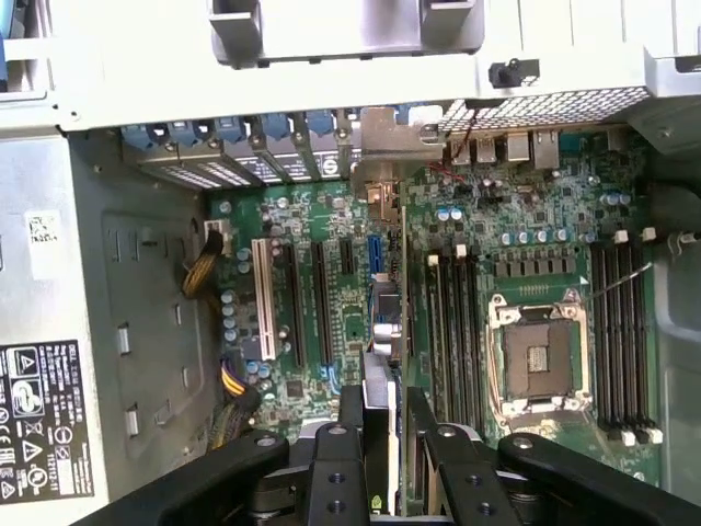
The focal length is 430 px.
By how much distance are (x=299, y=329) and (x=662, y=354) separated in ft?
0.88

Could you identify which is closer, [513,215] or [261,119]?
[261,119]

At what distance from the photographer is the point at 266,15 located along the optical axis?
0.32 metres

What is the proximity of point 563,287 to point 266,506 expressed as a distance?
11.29 inches

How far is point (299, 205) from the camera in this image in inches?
12.36

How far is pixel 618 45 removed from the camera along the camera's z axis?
0.16m

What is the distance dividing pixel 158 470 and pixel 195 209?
167mm

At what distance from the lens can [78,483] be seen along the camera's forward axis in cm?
17.2

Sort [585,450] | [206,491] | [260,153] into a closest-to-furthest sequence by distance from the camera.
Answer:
[206,491] < [260,153] < [585,450]

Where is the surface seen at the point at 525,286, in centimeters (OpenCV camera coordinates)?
(12.9, 1.4, 31.7)

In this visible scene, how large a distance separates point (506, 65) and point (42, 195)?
0.607 ft

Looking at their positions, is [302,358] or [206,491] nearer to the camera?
[206,491]

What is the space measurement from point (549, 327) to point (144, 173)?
287 mm

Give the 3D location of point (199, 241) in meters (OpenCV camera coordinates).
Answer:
(-0.106, -0.019, 0.305)

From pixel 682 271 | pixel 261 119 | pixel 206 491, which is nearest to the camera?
pixel 206 491

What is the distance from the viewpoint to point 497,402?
0.32m

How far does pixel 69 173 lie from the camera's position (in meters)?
0.17

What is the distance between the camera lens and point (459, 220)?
0.31m

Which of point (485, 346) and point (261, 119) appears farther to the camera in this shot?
point (485, 346)

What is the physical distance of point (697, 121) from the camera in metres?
0.22

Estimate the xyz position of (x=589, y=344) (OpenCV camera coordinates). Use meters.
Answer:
(0.180, 0.057, 0.320)

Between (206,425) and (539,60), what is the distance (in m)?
0.28

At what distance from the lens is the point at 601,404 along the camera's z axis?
318 mm
